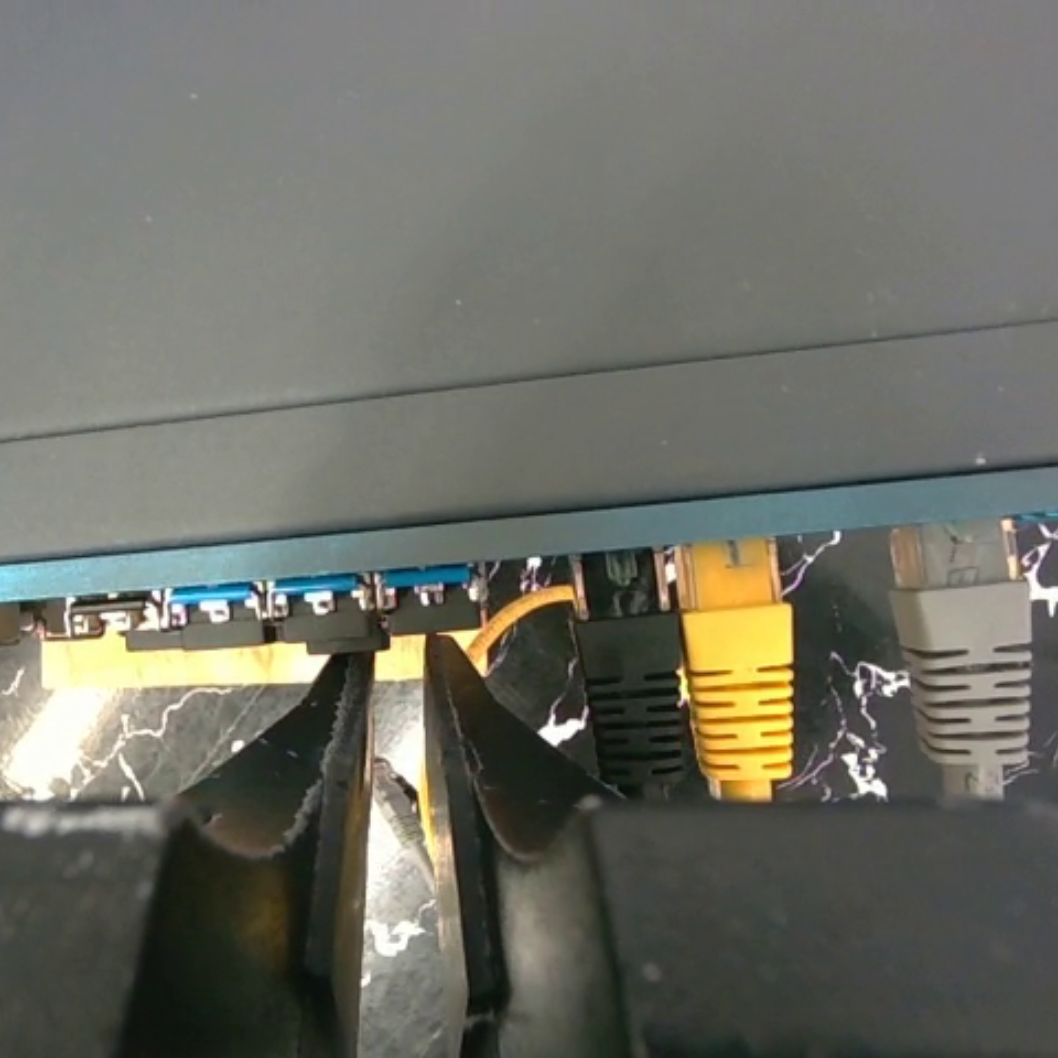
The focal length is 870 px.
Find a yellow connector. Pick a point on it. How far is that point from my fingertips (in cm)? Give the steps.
Where the fingertips would meet: at (397, 651), depth ~ 14.9 cm
Yellow connector: at (739, 649), depth ~ 10.9 cm
Ahead = object depth - fingertip depth = 10.9 - 14.9 = -4.0 cm
Right of the fingertips ~ 4.4 cm
Down from the fingertips ~ -0.5 cm
Distance = sqrt(ahead**2 + right**2 + down**2) = sqrt((-4.0)**2 + 4.4**2 + (-0.5)**2) = 6.0 cm
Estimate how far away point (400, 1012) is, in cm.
41.6
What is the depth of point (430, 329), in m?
0.10
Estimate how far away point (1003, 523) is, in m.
0.10
